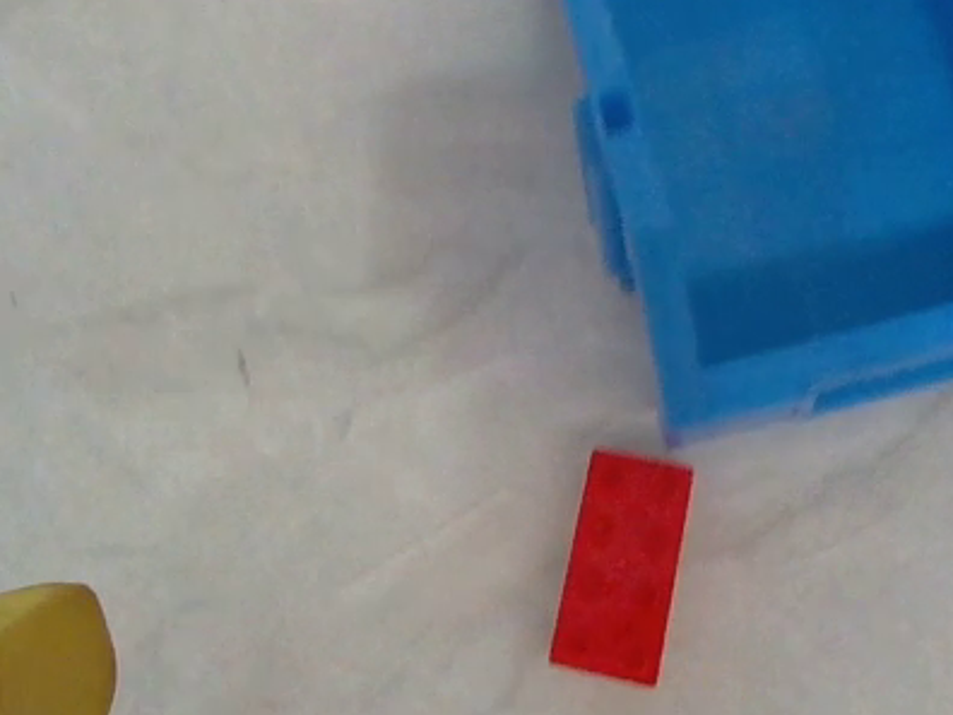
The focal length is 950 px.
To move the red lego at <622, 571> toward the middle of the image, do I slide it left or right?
Left.
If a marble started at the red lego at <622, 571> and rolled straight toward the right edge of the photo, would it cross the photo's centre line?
No.
